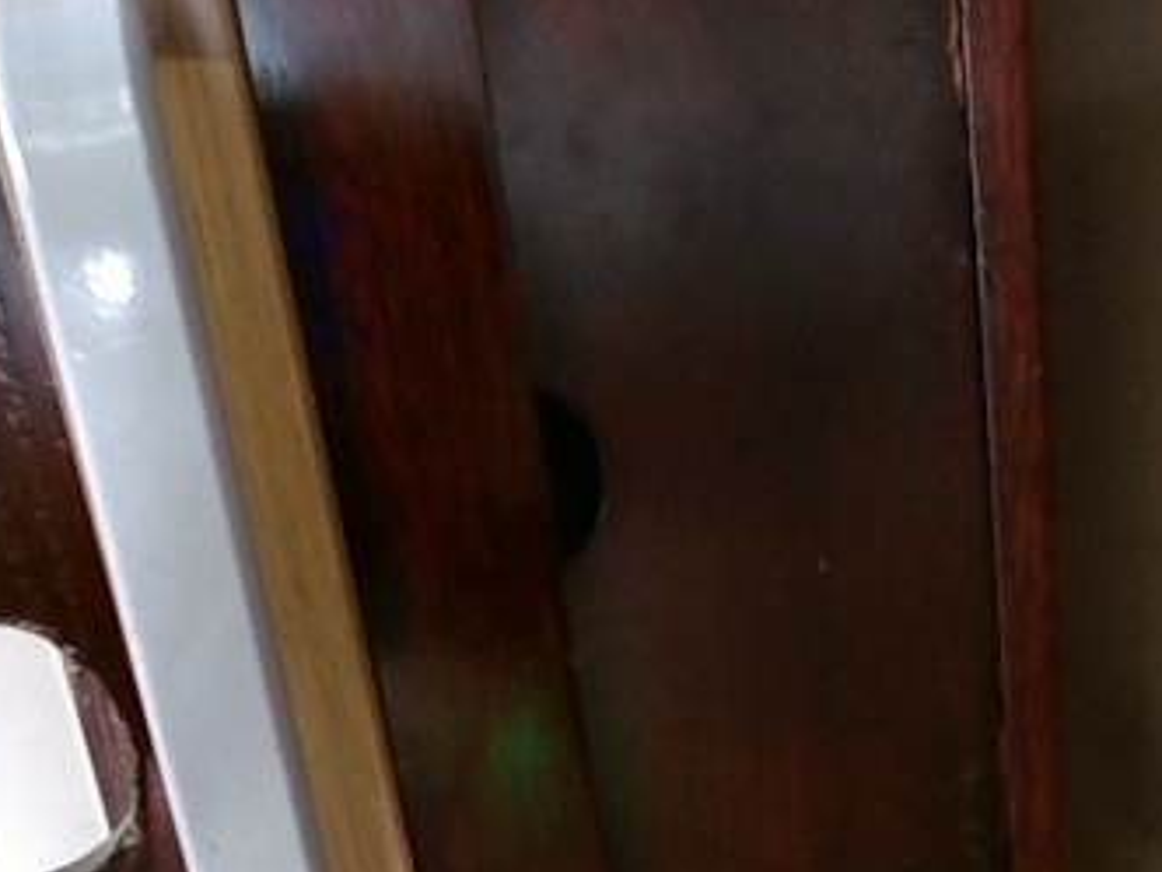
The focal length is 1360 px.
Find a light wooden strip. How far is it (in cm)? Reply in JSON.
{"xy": [358, 859], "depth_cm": 16.4}
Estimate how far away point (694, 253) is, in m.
0.26
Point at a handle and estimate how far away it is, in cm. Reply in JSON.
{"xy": [201, 628], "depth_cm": 14.1}
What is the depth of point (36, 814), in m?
0.29
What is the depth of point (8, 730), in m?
0.28
